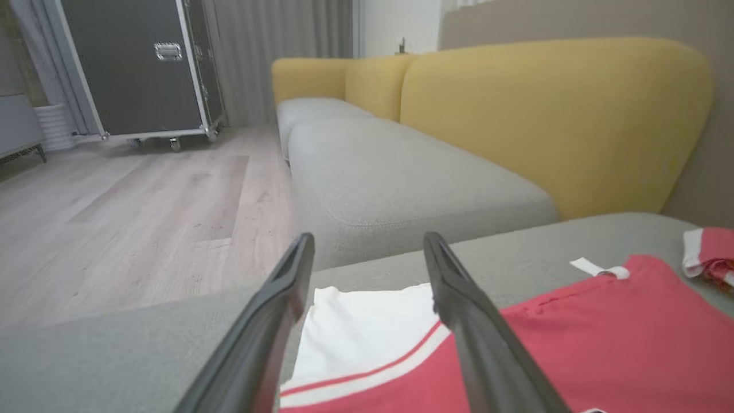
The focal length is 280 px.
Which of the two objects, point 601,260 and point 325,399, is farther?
point 601,260

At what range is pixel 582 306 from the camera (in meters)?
0.26

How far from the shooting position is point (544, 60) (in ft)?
2.31

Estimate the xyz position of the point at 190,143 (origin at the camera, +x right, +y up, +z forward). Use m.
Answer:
(-1.505, 0.641, 2.369)

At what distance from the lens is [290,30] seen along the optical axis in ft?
9.65

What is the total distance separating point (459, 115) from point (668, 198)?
65.4 cm

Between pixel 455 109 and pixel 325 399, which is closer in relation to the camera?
pixel 325 399

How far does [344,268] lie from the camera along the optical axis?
352 mm

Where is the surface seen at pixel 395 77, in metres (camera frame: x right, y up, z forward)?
(0.159, 0.765, 1.508)

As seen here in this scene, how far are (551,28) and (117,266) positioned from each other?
1.72 m

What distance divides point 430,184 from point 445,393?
48.0cm

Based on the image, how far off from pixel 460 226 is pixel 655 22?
2.607ft

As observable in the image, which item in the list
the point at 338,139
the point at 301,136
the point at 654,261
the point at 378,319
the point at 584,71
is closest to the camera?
the point at 378,319

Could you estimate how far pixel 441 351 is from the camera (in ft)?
0.71

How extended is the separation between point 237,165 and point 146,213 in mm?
707

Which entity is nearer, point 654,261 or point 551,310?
point 551,310

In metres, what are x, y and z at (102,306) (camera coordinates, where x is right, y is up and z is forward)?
(-0.738, -0.246, 0.752)

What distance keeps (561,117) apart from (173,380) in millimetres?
848

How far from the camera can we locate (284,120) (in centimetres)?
174.0

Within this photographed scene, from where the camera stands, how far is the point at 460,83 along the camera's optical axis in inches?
39.90

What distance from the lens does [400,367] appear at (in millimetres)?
207

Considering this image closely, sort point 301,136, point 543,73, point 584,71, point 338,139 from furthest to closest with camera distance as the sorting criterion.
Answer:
point 301,136 > point 338,139 > point 543,73 > point 584,71

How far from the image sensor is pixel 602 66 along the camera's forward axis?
574 mm
